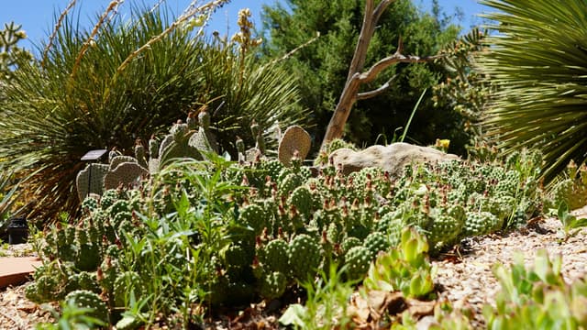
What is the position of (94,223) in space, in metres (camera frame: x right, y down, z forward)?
(-0.90, 0.26, 2.75)

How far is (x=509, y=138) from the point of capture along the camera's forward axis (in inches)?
232

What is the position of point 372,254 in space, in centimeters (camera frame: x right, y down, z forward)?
(29, 33, 221)

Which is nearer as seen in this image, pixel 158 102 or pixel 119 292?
pixel 119 292

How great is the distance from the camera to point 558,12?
5.77 meters

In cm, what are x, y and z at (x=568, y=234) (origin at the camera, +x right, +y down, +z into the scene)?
(126, 32, 280)

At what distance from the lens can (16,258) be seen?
4.17 metres

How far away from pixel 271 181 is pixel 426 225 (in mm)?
930

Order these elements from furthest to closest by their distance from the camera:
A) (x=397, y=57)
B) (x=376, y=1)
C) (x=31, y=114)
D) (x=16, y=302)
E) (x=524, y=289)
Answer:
(x=376, y=1) → (x=397, y=57) → (x=31, y=114) → (x=16, y=302) → (x=524, y=289)

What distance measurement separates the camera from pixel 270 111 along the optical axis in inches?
262

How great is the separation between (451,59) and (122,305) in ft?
28.5

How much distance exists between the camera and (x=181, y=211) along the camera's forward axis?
6.70 ft

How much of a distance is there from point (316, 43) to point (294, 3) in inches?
65.3

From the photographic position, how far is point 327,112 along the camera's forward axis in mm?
13953

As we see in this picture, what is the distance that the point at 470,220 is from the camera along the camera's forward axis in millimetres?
2773

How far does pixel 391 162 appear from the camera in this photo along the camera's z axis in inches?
190

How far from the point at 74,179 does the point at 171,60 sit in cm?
149

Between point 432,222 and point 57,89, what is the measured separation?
14.0 feet

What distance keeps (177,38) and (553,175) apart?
3928mm

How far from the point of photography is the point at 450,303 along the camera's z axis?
1843 millimetres

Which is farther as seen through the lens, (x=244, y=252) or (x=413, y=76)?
(x=413, y=76)

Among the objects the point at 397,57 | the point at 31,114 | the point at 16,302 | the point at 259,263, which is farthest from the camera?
the point at 397,57
